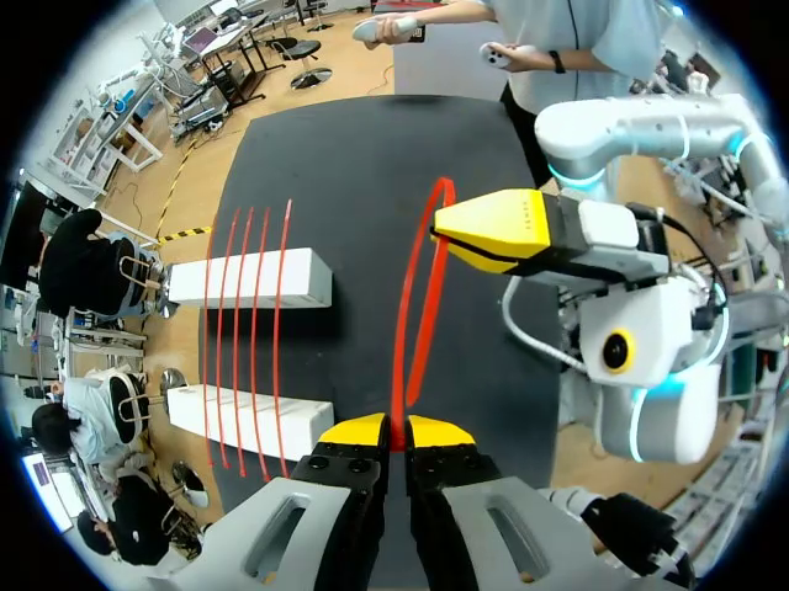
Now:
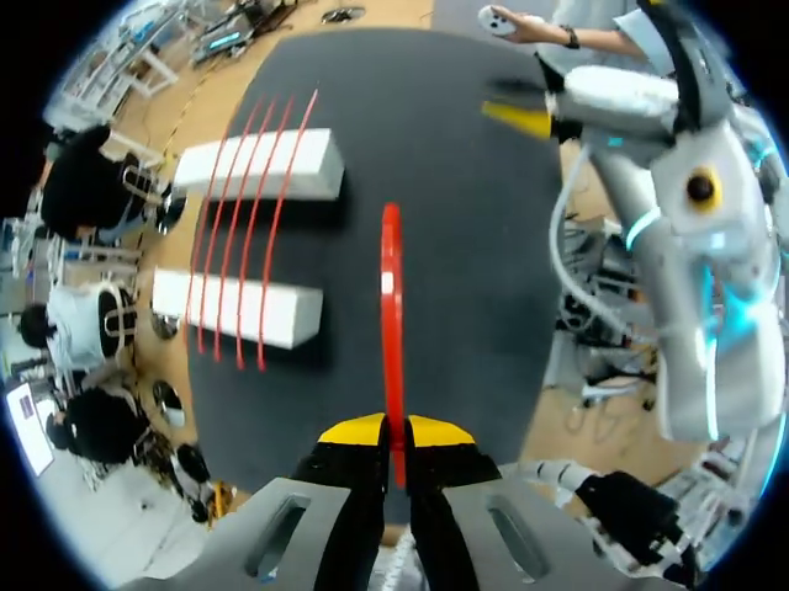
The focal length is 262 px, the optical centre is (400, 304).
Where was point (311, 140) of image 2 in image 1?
[294, 257]
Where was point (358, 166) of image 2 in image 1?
[345, 269]
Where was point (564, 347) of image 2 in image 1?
[575, 384]
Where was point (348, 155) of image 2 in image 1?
[334, 259]
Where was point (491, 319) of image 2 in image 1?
[496, 400]
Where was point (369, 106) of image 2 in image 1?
[346, 200]
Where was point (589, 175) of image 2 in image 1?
hidden
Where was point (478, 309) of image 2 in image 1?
[483, 394]
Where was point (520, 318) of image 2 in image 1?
[525, 392]
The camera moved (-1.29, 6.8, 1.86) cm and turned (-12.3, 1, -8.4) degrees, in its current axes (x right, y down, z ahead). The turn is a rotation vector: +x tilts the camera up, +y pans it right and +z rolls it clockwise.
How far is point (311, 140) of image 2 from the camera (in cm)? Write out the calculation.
In image 1: (294, 257)
Lens distortion: too large to triangulate
Depth by eye ≈ 27.6 cm
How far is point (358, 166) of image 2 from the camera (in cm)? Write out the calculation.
In image 1: (345, 269)
Lens distortion: too large to triangulate
Depth by eye ≈ 38.6 cm
